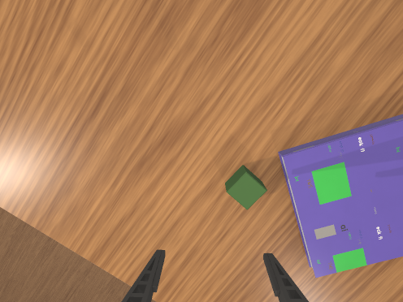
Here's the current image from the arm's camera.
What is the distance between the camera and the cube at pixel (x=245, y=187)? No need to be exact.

The camera is 0.25 metres from the cube at pixel (x=245, y=187).

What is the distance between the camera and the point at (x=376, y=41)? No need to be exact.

The camera is 0.24 metres from the point at (x=376, y=41).

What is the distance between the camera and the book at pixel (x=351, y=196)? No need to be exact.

The camera is 0.25 metres from the book at pixel (x=351, y=196).

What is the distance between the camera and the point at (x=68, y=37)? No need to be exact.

The camera is 0.25 metres from the point at (x=68, y=37).

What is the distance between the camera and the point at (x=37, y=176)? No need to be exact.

The camera is 0.28 metres from the point at (x=37, y=176).

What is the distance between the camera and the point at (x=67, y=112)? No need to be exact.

The camera is 0.26 metres from the point at (x=67, y=112).

